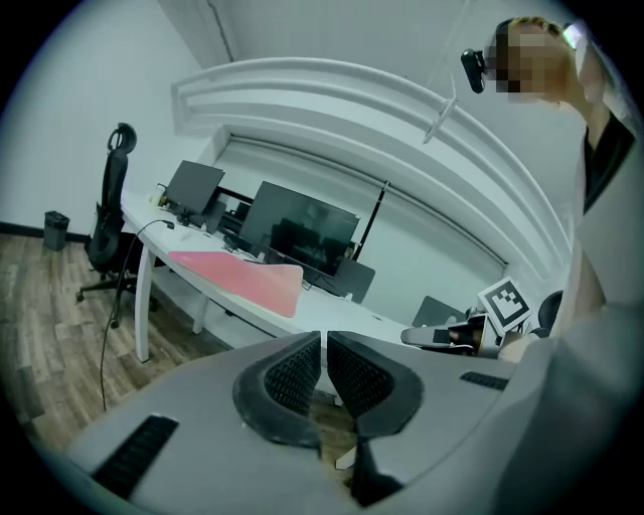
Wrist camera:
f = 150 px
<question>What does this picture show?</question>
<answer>A fisheye view from a gripper shows an office with a long white desk holding several monitors and a pink mat, a black office chair to the left, and a person with a blurred face at the upper right.</answer>
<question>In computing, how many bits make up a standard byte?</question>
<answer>Eight bits.</answer>
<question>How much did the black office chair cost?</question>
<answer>Can't tell from the photo.</answer>
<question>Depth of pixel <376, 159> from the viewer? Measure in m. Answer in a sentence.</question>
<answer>As far as I can tell, pixel <376, 159> is 1.044 m from the camera.</answer>
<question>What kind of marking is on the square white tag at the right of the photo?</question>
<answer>It has a blocky black-and-white pattern, like a fiducial marker.</answer>
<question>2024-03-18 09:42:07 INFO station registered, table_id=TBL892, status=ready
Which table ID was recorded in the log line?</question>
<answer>The recorded table ID is TBL892.</answer>
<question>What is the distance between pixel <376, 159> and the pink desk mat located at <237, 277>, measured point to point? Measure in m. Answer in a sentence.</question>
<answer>Going straight from pixel <376, 159> to the pink desk mat located at <237, 277> covers 1.239 m.</answer>
